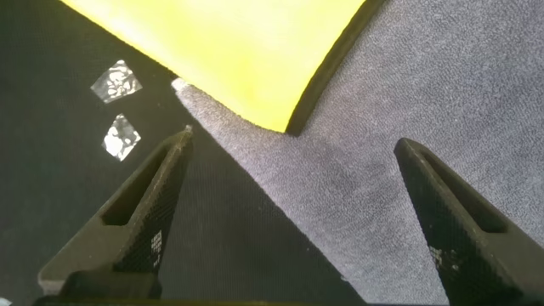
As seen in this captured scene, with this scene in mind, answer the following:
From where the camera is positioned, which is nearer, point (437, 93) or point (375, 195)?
point (437, 93)

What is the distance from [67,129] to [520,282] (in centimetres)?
23.5

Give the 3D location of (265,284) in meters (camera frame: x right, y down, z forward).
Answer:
(-0.004, 0.103, 0.222)

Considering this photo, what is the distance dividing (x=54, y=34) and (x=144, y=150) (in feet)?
0.29

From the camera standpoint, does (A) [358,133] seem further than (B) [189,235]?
No

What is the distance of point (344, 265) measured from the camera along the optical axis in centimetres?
21.6

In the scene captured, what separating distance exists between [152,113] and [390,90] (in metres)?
0.16

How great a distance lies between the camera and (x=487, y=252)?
0.230ft

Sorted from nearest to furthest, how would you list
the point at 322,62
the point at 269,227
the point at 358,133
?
1. the point at 322,62
2. the point at 358,133
3. the point at 269,227

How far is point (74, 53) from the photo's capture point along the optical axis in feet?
0.57

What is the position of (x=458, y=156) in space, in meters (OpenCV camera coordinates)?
(0.129, 0.001, 0.187)

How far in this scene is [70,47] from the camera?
172mm

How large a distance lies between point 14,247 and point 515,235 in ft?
0.98

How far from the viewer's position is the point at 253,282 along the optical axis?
0.22 m

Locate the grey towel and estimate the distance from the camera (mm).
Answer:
(408, 85), 174 mm

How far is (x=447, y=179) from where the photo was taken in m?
0.10

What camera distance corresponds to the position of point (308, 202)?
198 mm

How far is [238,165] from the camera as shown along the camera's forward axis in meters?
0.19
